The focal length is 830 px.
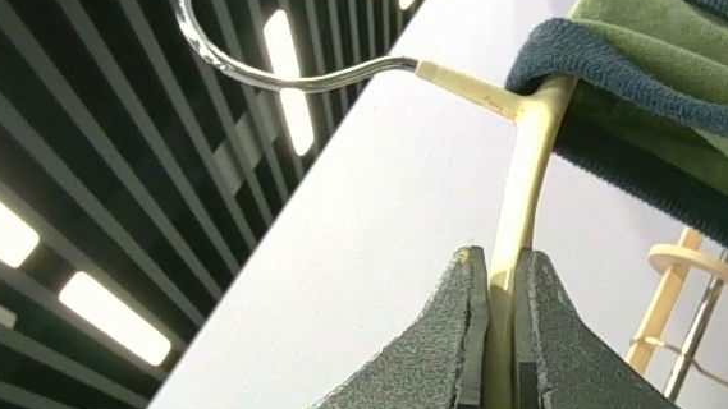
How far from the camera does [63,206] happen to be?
8.491 feet

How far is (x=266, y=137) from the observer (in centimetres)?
357.1

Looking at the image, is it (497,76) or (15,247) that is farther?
(15,247)

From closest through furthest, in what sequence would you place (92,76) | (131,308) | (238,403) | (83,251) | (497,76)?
(238,403) < (497,76) < (92,76) < (83,251) < (131,308)

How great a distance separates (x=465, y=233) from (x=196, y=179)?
2469 millimetres

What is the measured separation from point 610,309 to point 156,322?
2.956 metres

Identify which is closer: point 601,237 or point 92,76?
point 601,237

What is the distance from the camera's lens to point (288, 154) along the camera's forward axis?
152.15 inches

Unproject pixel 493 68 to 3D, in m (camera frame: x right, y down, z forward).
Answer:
(0.142, -0.149, 0.896)

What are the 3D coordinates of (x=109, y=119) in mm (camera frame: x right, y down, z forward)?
(-723, -251, 2558)

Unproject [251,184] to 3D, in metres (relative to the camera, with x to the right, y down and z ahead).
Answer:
(-0.462, -0.089, 3.681)

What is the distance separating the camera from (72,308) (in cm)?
291.7

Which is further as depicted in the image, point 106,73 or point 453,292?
point 106,73

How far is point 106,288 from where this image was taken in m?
3.065

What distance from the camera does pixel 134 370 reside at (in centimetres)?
360.0

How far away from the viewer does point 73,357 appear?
3119 mm

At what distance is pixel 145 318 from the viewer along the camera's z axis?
136.04 inches

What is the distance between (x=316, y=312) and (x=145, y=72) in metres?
1.916

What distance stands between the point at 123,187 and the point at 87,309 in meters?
0.485

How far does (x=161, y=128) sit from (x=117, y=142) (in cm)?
19.4

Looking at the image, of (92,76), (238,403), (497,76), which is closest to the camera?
(238,403)

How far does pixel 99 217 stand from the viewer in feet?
9.106

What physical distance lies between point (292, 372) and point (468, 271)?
0.699 meters
